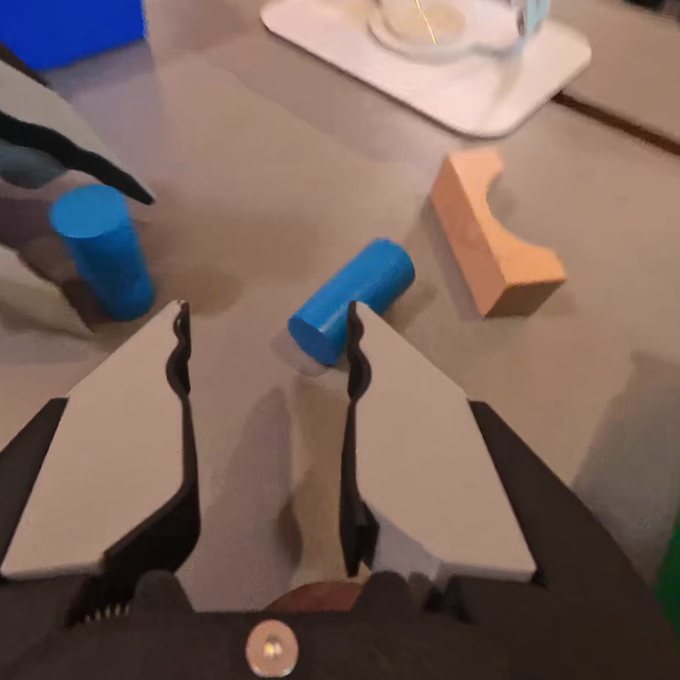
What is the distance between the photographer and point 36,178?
20.8 cm

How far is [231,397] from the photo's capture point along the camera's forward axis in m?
0.197

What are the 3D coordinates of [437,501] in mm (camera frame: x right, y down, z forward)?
(15, 26, 75)

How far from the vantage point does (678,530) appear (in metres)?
0.195

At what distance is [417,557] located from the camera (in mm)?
67

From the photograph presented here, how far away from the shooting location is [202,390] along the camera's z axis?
0.196 meters

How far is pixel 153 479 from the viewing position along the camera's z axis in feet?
0.228

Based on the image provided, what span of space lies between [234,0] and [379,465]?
0.444 metres

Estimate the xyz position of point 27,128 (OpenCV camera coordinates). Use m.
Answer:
(-0.137, -0.092, 0.173)

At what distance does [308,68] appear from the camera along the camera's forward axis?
0.336 meters

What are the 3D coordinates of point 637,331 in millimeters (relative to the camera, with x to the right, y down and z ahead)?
(146, -3, 250)

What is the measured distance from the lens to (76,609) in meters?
0.052

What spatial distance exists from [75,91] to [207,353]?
0.779 ft

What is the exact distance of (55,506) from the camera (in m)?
0.062

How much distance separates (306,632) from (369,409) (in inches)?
1.86
